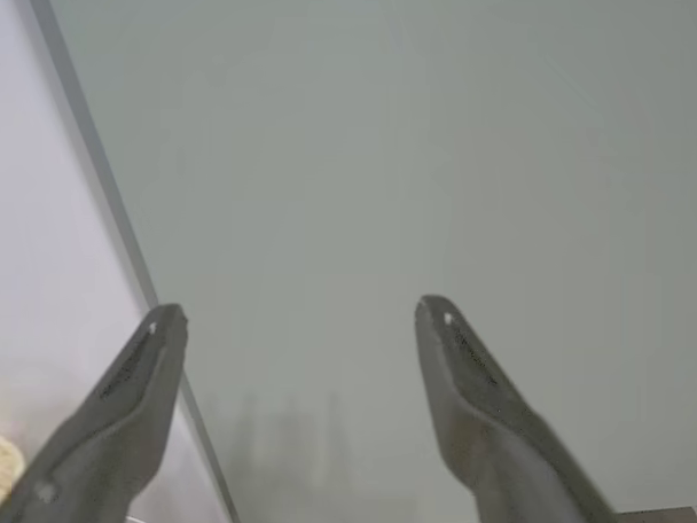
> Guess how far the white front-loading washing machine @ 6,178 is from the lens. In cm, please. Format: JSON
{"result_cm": 23.4}
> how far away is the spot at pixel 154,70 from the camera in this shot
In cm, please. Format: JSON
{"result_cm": 21.1}
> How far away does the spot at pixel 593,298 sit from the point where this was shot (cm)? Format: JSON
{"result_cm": 30.6}
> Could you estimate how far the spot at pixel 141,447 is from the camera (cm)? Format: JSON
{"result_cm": 7.9}
